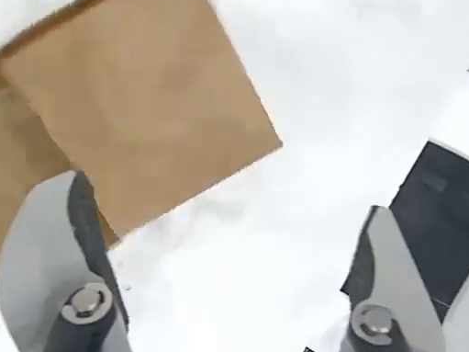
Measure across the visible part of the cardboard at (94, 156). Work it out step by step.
Real size ≈ 8.5 cm
Endpoints: (22, 31), (135, 228)
Size in pixels = √((135 − 22)² + (228 − 31)²) = 227 px
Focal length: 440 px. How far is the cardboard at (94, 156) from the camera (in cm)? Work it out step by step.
Depth = focal length × real size / size in pixels = 440 × 8.5 / 227 = 16.5 cm
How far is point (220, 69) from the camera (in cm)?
16.9
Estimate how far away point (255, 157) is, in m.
0.181
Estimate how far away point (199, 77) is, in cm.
16.8
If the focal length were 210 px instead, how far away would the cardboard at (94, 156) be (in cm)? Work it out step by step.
Depth = focal length × real size / size in pixels = 210 × 8.5 / 227 = 7.9 cm
